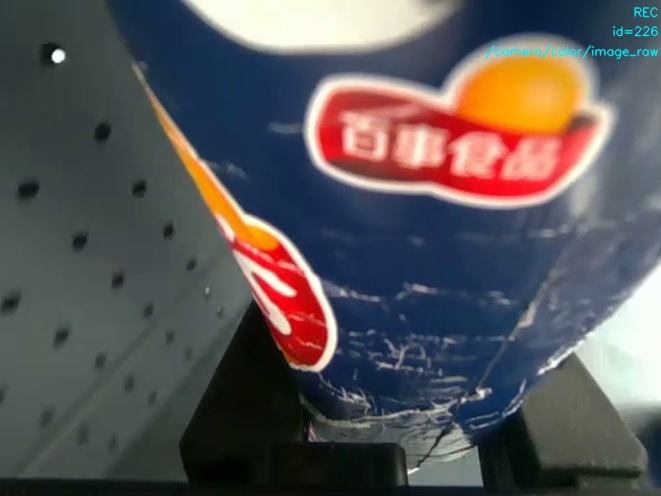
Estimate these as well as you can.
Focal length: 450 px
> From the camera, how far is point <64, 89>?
roughly 11.4 centimeters
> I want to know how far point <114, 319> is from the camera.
roughly 16.5 centimeters
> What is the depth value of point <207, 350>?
roughly 23.1 centimeters
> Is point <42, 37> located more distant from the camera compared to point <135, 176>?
no
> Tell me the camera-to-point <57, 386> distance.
roughly 15.6 centimeters
